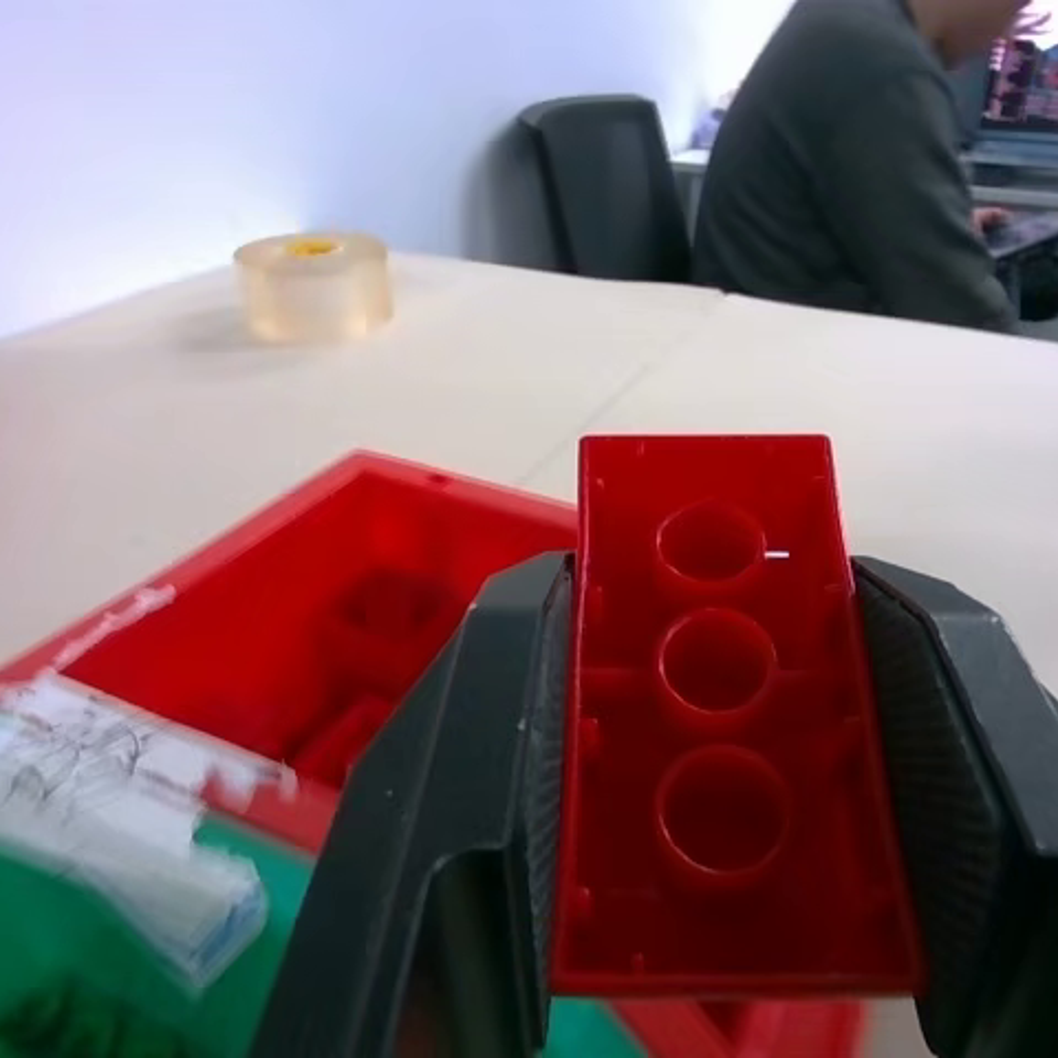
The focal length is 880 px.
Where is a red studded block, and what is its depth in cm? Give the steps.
Position in the image: (724, 726)
Endpoints: (736, 435), (736, 995)
Size in pixels = 995 - 435 = 560 px
True size: about 5.8 cm
Depth = focal length * true size / size in pixels = 880 * 5.8 / 560 = 9.1 cm
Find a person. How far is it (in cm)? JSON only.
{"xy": [869, 155], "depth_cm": 85.0}
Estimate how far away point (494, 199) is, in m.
0.94
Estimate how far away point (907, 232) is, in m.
0.86
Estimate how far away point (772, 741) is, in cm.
8.4
